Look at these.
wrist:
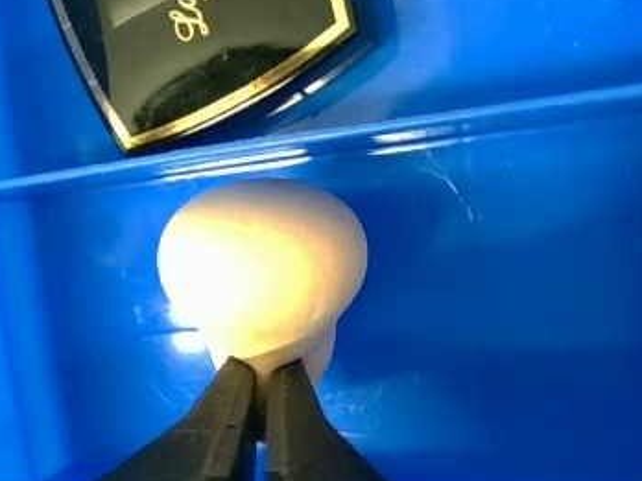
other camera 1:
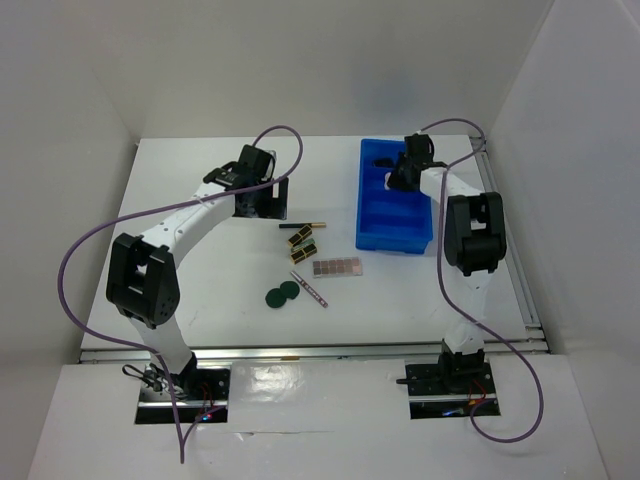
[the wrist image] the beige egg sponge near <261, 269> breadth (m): 0.038
